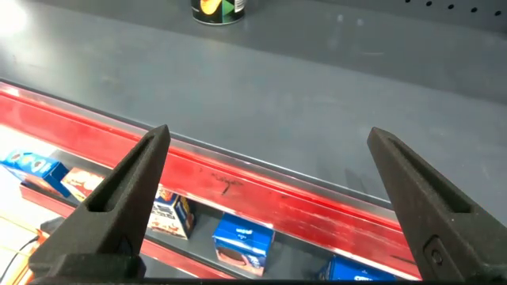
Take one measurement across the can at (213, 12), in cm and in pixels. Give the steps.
Real span ≈ 6.0 cm
Opposite edges: (192, 12), (244, 12)
Apparent span = 244 − 192 = 52 px
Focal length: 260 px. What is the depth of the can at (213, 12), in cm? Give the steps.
Depth = focal length × real span / apparent span = 260 × 6.0 / 52 = 30.0 cm
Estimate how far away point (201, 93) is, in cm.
22.0
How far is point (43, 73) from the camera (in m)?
0.233
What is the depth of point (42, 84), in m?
0.225
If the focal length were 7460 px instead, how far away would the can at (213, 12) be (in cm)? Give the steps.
Depth = focal length × real span / apparent span = 7460 × 6.0 / 52 = 860.8 cm
